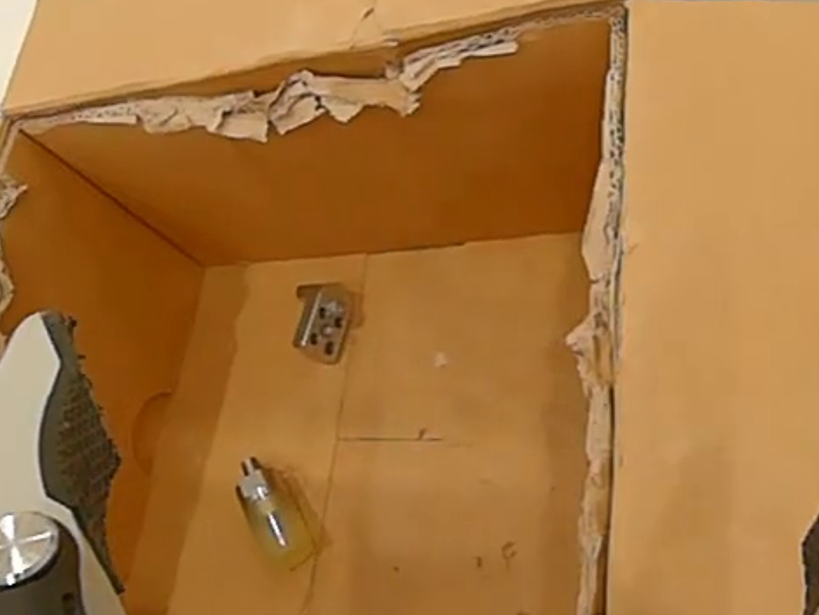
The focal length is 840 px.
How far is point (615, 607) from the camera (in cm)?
21.2
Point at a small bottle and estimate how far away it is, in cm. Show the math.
Pixel: (275, 521)
Edges: (250, 458), (303, 565)
Span in the image = sqrt((303 - 250)**2 + (565 - 458)**2) = 119 px
Actual span ~ 5.9 cm
Distance from the camera = focal length * actual span / span in the image = 840 * 5.9 / 119 = 41.6 cm
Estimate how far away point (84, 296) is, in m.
0.427
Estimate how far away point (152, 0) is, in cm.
38.5
